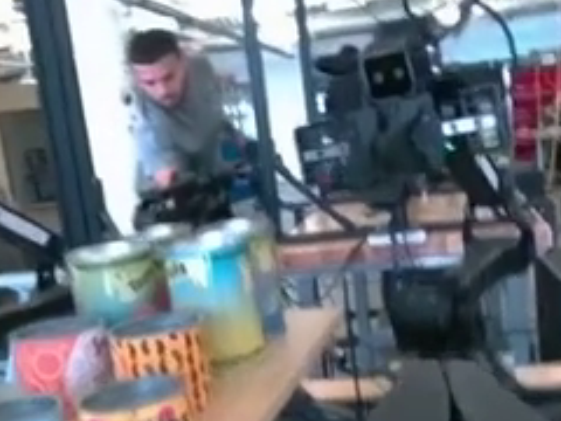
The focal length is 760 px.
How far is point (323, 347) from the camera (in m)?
0.71
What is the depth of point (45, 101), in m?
0.76
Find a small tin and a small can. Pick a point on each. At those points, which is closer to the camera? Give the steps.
Small tin: pixel (157, 344), depth ≈ 49.2 cm
Small can: pixel (251, 228), depth ≈ 65.3 cm
Depths: 49.2 < 65.3
Answer: small tin
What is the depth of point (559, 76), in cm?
543.2
